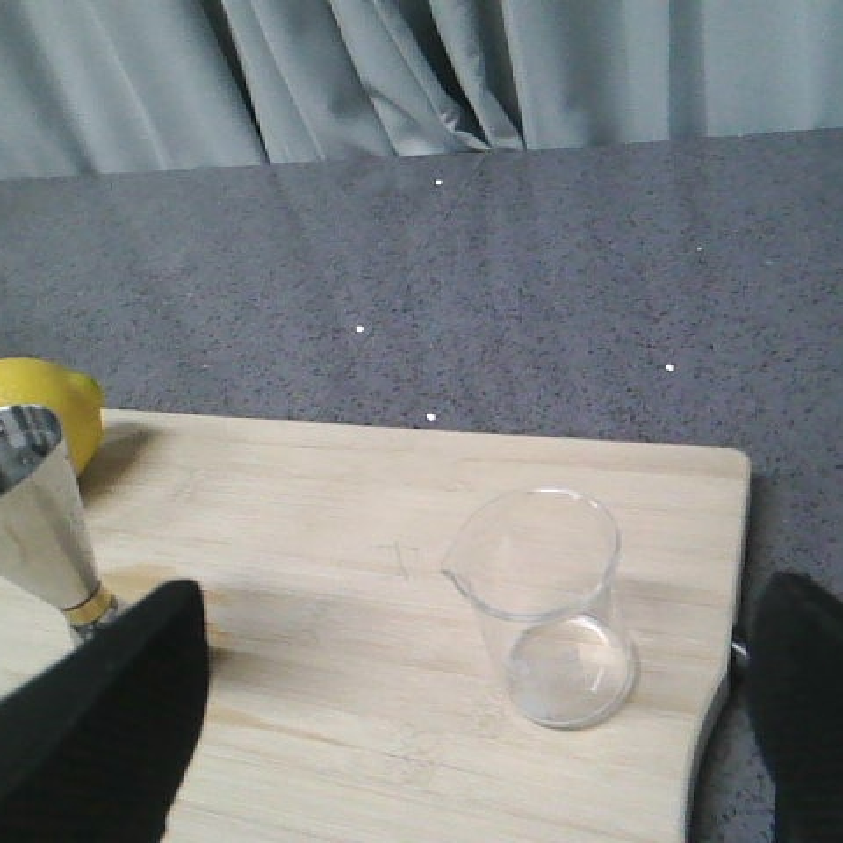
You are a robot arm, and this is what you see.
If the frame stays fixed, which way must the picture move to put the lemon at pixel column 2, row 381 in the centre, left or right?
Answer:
right
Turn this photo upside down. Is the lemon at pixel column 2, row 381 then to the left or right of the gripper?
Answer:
right
